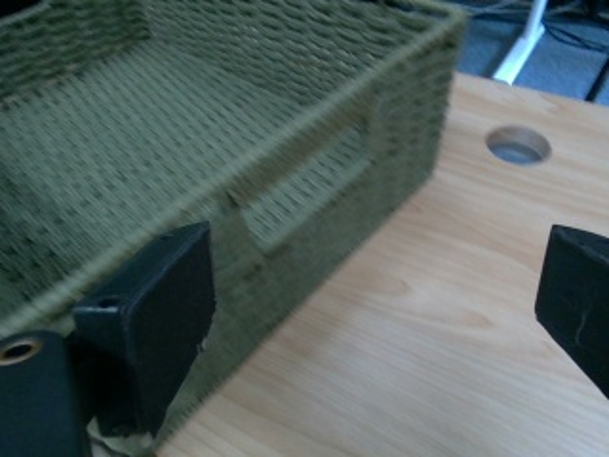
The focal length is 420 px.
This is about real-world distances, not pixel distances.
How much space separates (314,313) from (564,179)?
20.3 centimetres

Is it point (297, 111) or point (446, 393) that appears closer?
point (446, 393)

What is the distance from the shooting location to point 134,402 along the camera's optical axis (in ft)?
0.220

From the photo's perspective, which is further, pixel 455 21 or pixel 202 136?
pixel 202 136

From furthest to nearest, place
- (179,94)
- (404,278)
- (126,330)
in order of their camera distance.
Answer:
(179,94) > (404,278) > (126,330)

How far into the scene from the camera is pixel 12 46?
0.399 meters

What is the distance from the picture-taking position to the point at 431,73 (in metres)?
0.220

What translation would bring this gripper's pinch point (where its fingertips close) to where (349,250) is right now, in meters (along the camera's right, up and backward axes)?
(0.011, -0.007, -0.145)

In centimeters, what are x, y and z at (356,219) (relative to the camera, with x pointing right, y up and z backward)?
(3.1, 0.5, -24.2)

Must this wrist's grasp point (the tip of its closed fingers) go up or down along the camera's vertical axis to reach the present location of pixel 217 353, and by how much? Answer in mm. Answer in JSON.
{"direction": "down", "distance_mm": 54}

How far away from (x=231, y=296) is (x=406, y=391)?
0.333 ft

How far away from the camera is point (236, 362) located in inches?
8.72

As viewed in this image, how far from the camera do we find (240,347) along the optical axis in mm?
217

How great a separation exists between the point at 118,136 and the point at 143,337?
1.141 feet

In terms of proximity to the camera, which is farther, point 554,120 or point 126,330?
point 554,120

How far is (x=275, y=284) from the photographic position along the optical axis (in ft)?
0.693

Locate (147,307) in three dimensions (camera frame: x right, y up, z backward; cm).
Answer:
(-2.5, -1.3, -6.9)

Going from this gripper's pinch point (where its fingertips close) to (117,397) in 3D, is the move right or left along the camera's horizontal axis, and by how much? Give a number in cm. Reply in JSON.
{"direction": "left", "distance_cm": 4.6}

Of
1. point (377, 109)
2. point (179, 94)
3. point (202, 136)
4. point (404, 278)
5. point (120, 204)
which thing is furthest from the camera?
point (179, 94)

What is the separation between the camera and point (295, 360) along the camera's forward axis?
0.738 ft

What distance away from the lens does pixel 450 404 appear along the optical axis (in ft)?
0.657

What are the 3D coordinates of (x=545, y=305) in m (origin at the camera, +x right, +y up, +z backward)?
(0.054, -0.017, -0.088)

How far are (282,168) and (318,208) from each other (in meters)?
0.040

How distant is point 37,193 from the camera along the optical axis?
0.334 meters

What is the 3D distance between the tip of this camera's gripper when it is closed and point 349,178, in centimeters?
10.6

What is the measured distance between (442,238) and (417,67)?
0.110 meters

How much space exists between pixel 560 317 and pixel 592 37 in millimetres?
1977
